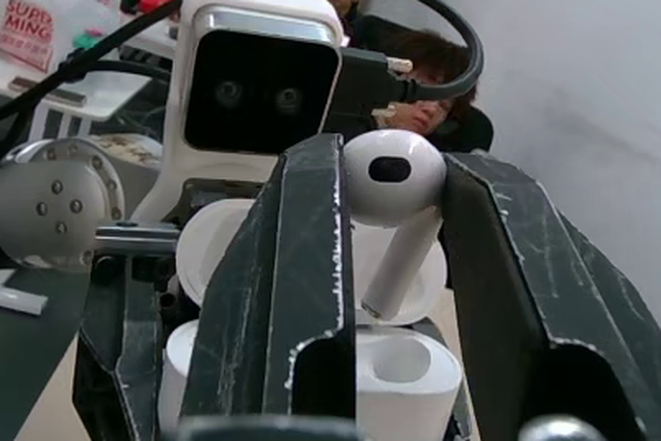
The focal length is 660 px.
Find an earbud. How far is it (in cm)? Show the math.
Location: (395, 168)
Edges: (394, 130), (394, 224)
Size in the image = 224 - 130 = 94 px
Real size ≈ 1.4 cm
Distance = focal length × real size / size in the image = 660 × 1.4 / 94 = 9.8 cm
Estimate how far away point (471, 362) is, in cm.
8.0
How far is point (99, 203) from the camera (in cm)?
26.7
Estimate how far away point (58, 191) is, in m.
0.271
